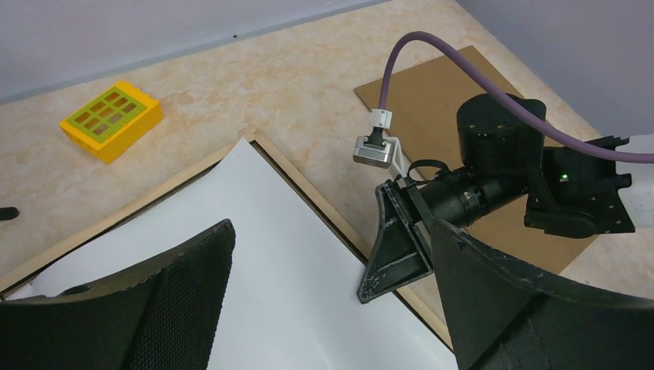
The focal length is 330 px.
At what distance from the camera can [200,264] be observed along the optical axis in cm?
10.9

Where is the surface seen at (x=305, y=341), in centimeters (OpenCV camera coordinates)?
(-3.0, 17.4, 36.8)

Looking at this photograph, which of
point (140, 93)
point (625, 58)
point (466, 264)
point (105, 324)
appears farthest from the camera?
point (625, 58)

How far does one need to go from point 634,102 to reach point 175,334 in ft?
2.72

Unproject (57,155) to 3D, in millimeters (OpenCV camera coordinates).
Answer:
(-343, -37, 411)

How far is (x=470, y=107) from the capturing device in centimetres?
29.9

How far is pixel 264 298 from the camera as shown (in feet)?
1.25

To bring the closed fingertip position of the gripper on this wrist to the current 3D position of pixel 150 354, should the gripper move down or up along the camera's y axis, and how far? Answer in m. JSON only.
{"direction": "down", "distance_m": 0.022}

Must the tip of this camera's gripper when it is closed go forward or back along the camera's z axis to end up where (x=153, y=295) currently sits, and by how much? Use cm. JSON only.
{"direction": "back", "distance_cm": 6.9}

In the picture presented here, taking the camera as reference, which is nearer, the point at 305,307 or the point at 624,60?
the point at 305,307

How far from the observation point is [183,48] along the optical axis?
1.779ft

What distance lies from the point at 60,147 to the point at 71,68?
13.5 cm

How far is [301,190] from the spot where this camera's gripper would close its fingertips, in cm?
29.2

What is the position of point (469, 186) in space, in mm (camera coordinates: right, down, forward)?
(135, 1, 327)

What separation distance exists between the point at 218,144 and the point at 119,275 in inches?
15.65

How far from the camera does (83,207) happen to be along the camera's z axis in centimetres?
38.8

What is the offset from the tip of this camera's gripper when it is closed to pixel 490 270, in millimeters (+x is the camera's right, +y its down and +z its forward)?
(44, 4, -58)

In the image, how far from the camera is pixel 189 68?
0.52m

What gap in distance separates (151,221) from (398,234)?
0.947 ft

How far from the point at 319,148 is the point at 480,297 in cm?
40.9

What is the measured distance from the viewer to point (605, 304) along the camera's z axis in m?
0.05

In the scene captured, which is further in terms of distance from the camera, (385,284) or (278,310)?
(278,310)

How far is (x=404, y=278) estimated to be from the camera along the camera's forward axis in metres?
0.33

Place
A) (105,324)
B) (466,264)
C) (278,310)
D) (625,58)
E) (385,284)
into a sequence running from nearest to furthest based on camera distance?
(105,324) < (466,264) < (385,284) < (278,310) < (625,58)

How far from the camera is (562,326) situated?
6.3 cm

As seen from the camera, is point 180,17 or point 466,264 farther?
point 180,17

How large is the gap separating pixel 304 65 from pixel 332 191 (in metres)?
0.24
